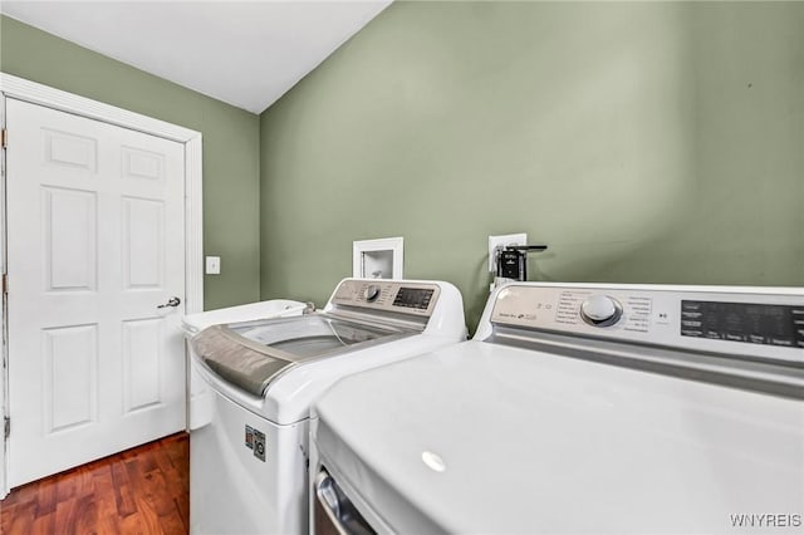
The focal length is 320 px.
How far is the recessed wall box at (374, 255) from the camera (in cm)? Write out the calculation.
Edge pixels: (352, 258), (404, 258)
Real size ≈ 25.9 cm
Size in pixels = 404 - 352 = 52 px
Depth = focal length × real size / size in pixels = 320 × 25.9 / 52 = 159.4 cm
